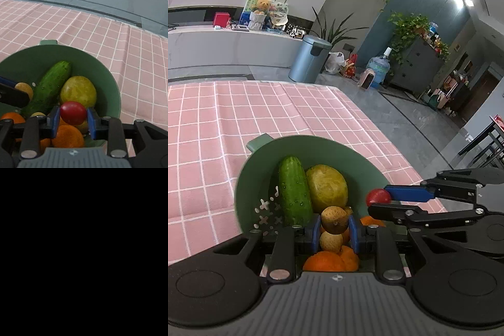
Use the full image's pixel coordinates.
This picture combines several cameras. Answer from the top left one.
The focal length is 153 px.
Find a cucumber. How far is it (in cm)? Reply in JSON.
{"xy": [50, 85], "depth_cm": 23.7}
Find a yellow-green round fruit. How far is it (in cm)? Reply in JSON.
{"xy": [78, 90], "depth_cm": 22.8}
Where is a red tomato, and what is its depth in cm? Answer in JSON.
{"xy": [73, 112], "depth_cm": 14.2}
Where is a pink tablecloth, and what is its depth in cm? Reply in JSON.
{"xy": [76, 24], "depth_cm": 46.8}
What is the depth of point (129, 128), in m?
0.094
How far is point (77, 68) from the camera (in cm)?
26.9
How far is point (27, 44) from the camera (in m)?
0.386
